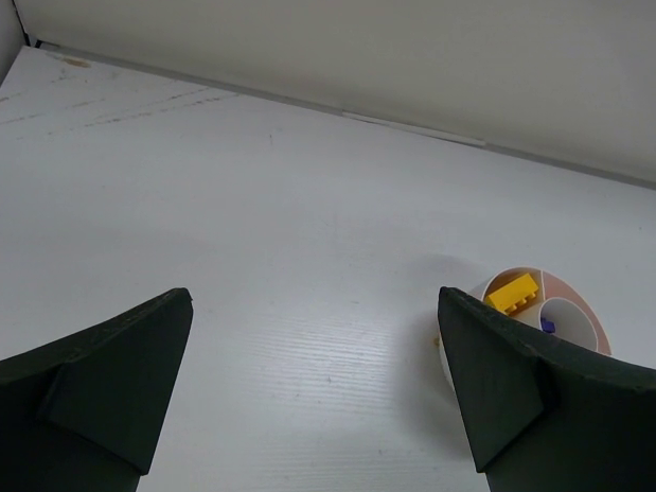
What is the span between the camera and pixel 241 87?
542 millimetres

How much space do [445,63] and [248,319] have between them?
15.53 inches

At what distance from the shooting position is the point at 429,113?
0.598 metres

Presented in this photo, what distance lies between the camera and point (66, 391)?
8.0 cm

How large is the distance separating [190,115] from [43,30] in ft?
0.596

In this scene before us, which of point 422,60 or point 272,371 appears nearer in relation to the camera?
point 272,371

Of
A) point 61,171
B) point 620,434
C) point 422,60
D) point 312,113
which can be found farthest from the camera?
point 312,113

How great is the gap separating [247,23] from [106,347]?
0.466 metres

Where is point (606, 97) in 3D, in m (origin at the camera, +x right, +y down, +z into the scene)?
(0.388, -0.207, 0.573)

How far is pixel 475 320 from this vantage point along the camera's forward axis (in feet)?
0.368

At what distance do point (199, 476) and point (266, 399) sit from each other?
80 millimetres

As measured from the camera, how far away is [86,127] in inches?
17.62

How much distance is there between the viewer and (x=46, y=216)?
1.279 ft

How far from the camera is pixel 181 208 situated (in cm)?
43.7

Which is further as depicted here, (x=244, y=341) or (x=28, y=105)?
(x=28, y=105)

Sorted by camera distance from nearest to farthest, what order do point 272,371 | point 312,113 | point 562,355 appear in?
point 562,355 < point 272,371 < point 312,113

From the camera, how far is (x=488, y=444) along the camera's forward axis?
0.104 m

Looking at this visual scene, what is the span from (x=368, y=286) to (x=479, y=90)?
1.047 ft

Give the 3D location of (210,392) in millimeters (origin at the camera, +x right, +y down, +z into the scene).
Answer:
(-103, 129, 361)

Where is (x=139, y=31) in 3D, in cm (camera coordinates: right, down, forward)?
(-21.6, -24.6, 47.4)

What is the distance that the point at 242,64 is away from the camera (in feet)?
1.700

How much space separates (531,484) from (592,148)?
730mm

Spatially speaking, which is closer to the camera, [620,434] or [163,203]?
[620,434]
